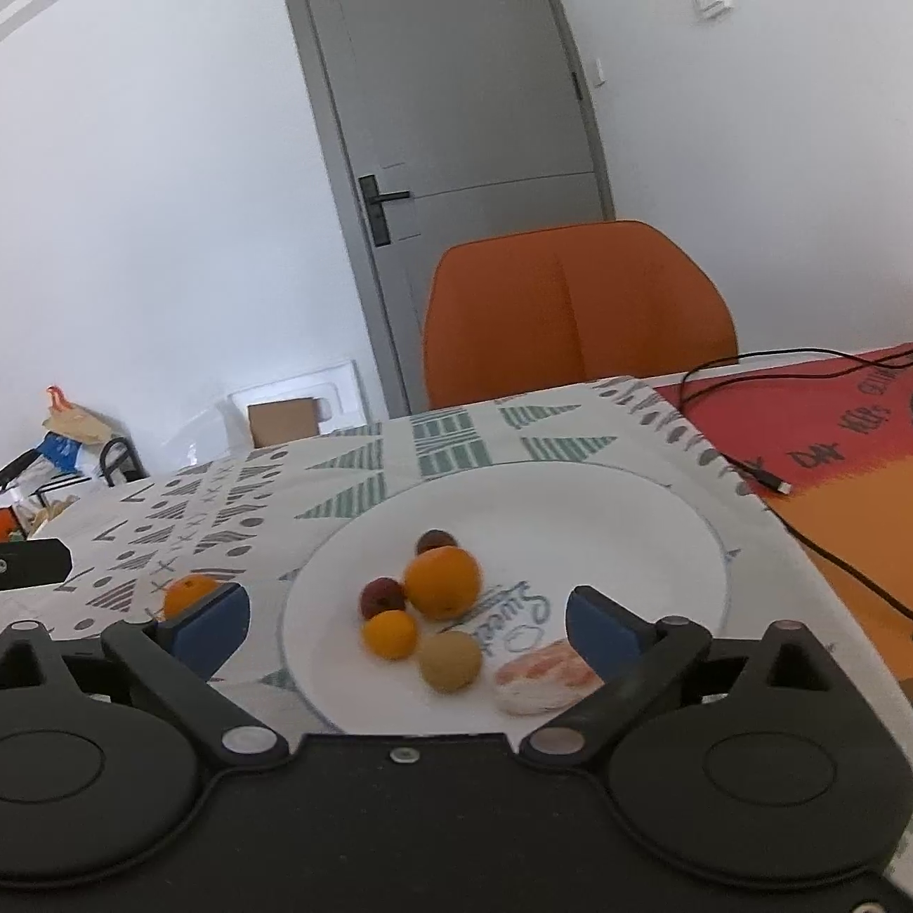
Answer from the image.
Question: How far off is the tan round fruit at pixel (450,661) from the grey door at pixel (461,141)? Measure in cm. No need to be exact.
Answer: About 167 centimeters

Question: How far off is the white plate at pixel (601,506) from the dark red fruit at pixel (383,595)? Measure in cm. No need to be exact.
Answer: About 13 centimeters

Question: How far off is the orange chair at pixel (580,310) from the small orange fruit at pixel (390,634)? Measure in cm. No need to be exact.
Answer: About 67 centimeters

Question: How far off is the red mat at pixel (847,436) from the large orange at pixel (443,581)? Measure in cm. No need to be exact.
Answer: About 36 centimeters

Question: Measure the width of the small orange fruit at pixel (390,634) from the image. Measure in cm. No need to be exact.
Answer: About 3 centimeters

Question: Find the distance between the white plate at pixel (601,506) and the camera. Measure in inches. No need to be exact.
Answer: About 11 inches

